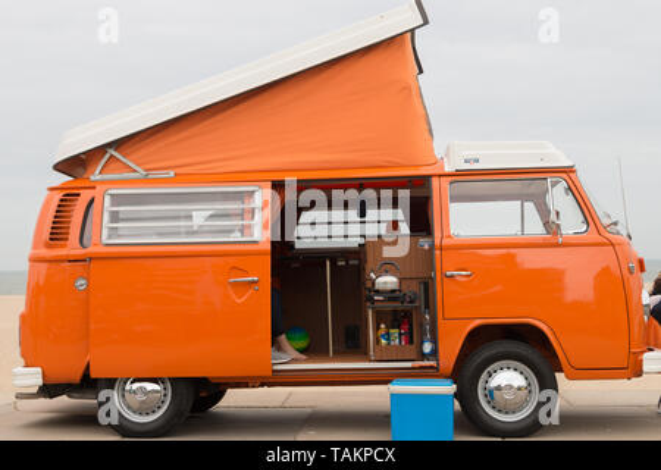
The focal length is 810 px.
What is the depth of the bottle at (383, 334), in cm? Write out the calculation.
Opposite edges: (383, 322), (383, 346)
Actual size ≈ 22.9 cm
Apparent size = 346 - 322 = 24 px
Depth = focal length * actual size / apparent size = 810 * 22.9 / 24 = 772.9 cm
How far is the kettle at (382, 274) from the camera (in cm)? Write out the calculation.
Opposite edges: (384, 260), (384, 292)
Actual size ≈ 31.1 cm
Apparent size = 292 - 260 = 32 px
Depth = focal length * actual size / apparent size = 810 * 31.1 / 32 = 787.2 cm
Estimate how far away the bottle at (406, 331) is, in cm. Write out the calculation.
Opposite edges: (405, 317), (405, 345)
Actual size ≈ 27.7 cm
Apparent size = 345 - 317 = 28 px
Depth = focal length * actual size / apparent size = 810 * 27.7 / 28 = 801.3 cm
